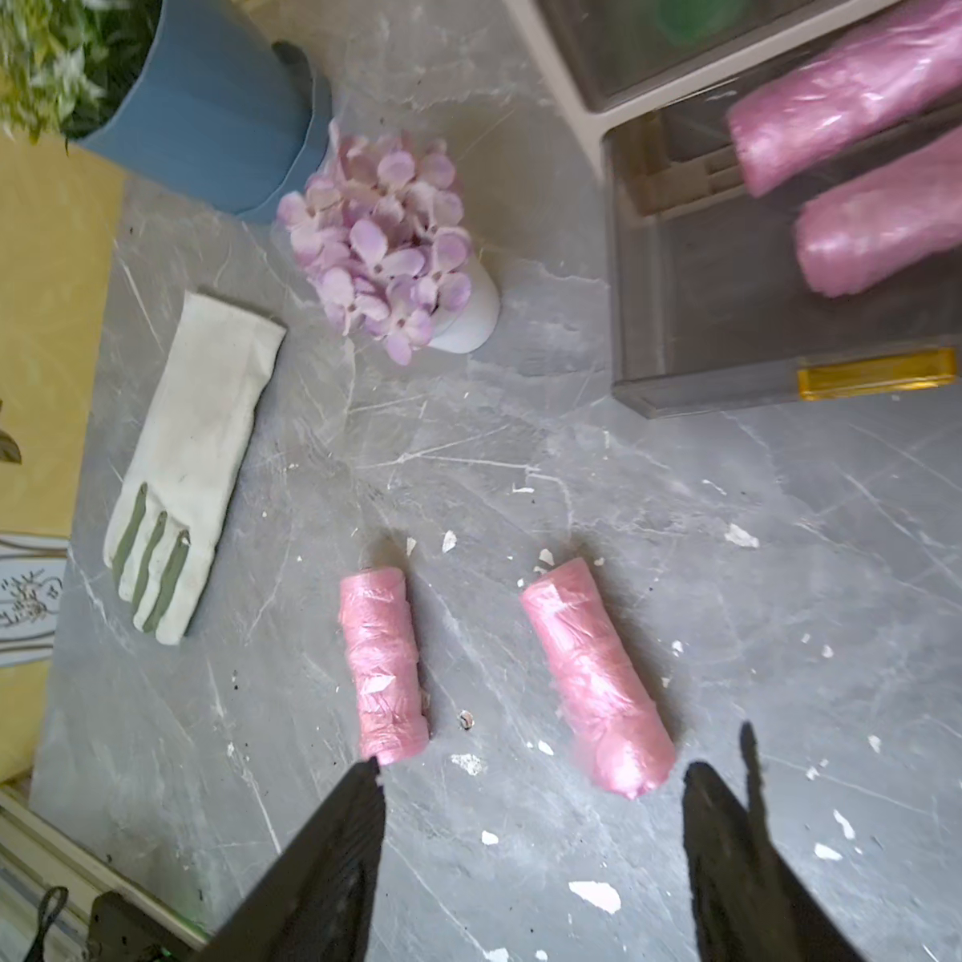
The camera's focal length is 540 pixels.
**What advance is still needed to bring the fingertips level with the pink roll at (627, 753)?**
Roughly 10.4cm ahead of the tips.

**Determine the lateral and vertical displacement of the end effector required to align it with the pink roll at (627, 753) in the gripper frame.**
It's 4.7cm to the right and 12.0cm down.

